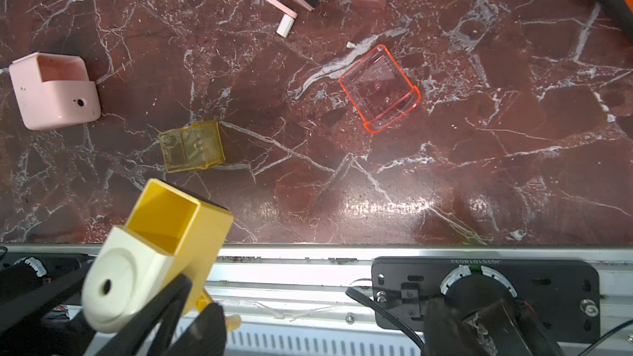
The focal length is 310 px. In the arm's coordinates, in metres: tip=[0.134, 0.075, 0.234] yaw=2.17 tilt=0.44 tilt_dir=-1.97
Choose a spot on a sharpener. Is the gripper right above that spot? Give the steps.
Sharpener: at (159, 249)
Going straight down, the gripper lands at: (379, 174)
Gap right in the picture ≈ -0.123 m
Gap up in the picture ≈ -0.020 m
Picture right, in the arm's axes = (cos(yaw), sin(yaw)) = (cos(2.17), sin(2.17)) = (-0.564, 0.826)
Picture up, in the arm's axes = (-sin(yaw), cos(yaw)) = (-0.826, -0.564)
Move = gap right · picture right + gap up · picture up = -0.123 · (-0.564, 0.826) + (-0.020) · (-0.826, -0.564) = (0.086, -0.090) m
New position = tip + move = (0.134, 0.075) + (0.086, -0.090) = (0.220, -0.015) m
Distance to move = √(0.086² + (-0.090)²) = 0.124 m
Lined up (within 0.02 m)? 0.124 ≥ 0.02, so no
